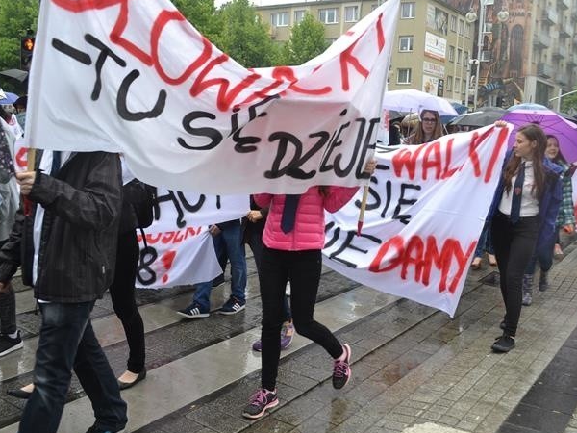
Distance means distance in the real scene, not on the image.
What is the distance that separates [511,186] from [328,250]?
5.83 ft

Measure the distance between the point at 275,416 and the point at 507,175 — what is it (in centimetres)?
300

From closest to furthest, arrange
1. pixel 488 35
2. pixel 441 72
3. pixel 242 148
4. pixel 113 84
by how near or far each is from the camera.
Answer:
1. pixel 113 84
2. pixel 242 148
3. pixel 441 72
4. pixel 488 35

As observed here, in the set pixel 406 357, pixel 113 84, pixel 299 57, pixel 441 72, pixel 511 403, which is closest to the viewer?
pixel 113 84

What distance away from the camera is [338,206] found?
3861 mm

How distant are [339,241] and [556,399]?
2.42 metres

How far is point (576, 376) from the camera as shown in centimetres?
454

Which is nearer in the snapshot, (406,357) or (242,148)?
(242,148)

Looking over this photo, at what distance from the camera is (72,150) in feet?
8.35

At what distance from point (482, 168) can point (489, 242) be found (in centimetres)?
221

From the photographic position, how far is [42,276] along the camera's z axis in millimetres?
2767

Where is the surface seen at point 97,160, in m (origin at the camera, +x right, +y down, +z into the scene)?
(-0.89, -0.26, 2.82)

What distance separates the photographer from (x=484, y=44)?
224 ft

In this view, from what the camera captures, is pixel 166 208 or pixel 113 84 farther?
pixel 166 208

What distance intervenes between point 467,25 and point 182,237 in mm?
62429

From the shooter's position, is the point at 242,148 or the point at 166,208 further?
the point at 166,208

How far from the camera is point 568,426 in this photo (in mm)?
3730

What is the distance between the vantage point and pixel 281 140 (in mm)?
3388

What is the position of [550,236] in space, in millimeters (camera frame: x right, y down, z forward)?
(2687, 202, 6078)

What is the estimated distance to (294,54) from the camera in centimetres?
4535

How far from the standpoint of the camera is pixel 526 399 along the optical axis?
4.10m

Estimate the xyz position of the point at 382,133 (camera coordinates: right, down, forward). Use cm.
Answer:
(161, -143, 1026)

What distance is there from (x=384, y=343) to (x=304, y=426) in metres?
1.68
